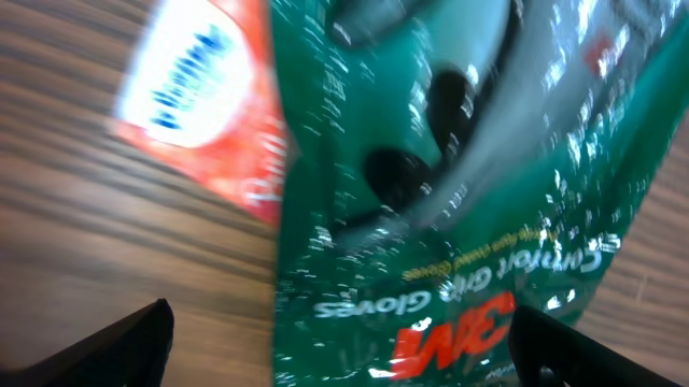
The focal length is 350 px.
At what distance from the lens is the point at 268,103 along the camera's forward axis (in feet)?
0.38

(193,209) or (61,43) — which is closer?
(61,43)

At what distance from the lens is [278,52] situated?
0.359ft

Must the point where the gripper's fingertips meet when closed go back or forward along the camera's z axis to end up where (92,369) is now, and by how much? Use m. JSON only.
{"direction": "back", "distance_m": 0.029}

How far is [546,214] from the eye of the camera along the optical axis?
0.14 meters

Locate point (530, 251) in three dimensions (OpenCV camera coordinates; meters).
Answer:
(0.081, 0.025, 0.149)

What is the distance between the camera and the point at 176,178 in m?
0.13

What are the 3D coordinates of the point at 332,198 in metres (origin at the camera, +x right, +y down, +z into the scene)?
(-0.003, 0.002, 0.131)

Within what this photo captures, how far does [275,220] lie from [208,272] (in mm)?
41

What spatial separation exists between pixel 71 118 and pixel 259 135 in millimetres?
64

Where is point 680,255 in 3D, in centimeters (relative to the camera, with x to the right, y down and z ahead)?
(15.4, 2.9, 15.7)

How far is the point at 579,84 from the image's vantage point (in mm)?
117

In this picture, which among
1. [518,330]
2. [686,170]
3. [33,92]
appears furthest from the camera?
[686,170]

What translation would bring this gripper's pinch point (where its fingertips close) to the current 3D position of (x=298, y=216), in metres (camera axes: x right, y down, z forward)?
(-0.016, -0.025, 0.041)

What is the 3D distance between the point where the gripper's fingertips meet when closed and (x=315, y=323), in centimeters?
6.3

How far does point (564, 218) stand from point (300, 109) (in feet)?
0.38

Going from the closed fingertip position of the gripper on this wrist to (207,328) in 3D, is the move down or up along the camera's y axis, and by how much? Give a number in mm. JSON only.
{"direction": "down", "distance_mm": 30}

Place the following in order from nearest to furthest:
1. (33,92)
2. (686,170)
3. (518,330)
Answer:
(518,330) → (33,92) → (686,170)

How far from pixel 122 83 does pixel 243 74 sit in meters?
0.04

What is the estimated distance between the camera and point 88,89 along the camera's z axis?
0.373 ft

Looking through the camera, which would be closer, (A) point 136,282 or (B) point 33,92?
(B) point 33,92

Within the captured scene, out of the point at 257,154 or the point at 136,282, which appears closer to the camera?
the point at 257,154

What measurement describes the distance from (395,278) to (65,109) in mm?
135

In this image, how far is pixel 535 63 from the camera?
114 mm

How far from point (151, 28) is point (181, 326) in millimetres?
129

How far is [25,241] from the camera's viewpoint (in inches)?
5.49

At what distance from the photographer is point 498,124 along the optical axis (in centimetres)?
12.2
